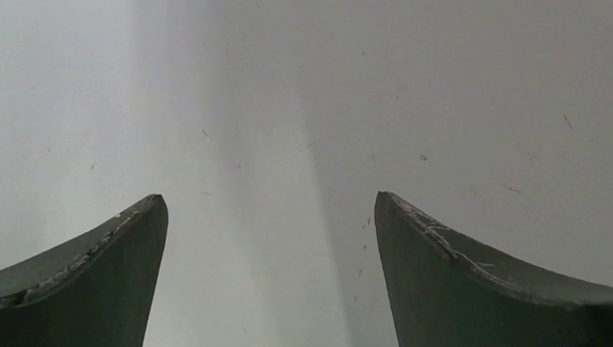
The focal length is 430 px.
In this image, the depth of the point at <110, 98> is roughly 0.289 m.
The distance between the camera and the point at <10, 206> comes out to 0.261 m.
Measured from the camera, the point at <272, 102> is 0.296 m away.
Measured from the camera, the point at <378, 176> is 0.283 m away.
